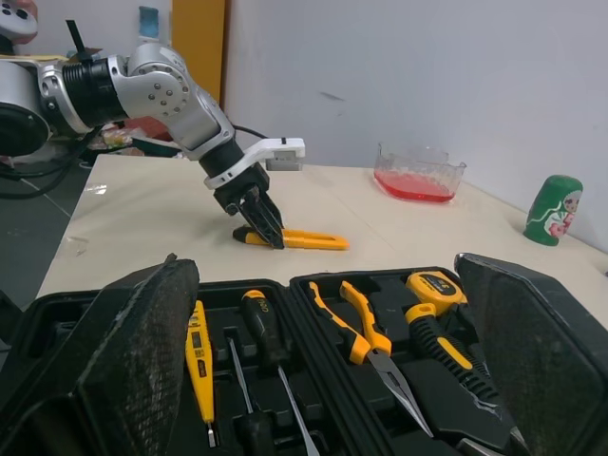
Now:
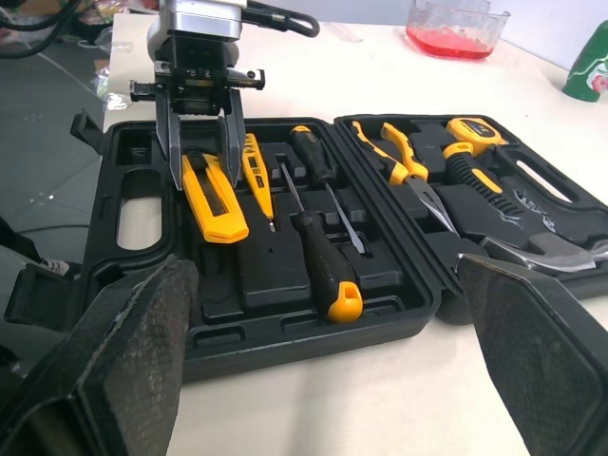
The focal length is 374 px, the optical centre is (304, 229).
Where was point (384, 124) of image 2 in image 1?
[342, 283]
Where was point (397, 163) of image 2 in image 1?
[357, 335]
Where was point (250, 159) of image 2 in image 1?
[194, 335]
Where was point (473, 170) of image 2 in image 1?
[439, 339]
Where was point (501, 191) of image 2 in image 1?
[470, 366]
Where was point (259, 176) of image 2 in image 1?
[202, 360]
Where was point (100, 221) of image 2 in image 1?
out of view
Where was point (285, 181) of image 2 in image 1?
[232, 366]
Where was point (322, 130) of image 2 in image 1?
[277, 295]
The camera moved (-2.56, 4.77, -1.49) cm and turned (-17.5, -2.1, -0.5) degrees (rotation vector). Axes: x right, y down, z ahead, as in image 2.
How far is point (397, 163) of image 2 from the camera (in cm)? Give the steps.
Match in image 1: (357, 335)
Lens distortion: small
Corrected for the turn = (357, 335) rotated by (17.5, 2.1, 0.5) degrees = (368, 219)
Parallax in y = 219 - 163 = 56 px
Pixels from centre = 219 - 229 = -10 px
Depth = (focal length * move down - pixels from centre * move ahead) / parallax = (374 * 4.77 - (-10) * (-1.49)) / 56 = (1783.98 - 14.9) / 56 = 1769.08 / 56 = 31.6 cm
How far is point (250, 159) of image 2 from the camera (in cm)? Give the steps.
Match in image 1: (194, 335)
Lens distortion: small
Corrected for the turn = (194, 335) rotated by (17.5, 2.1, 0.5) degrees = (212, 217)
Parallax in y = 217 - 159 = 58 px
Pixels from centre = 217 - 229 = -12 px
Depth = (focal length * move down - pixels from centre * move ahead) / parallax = (374 * 4.77 - (-12) * (-1.49)) / 58 = (1783.98 - 17.88) / 58 = 1766.1 / 58 = 30.4 cm
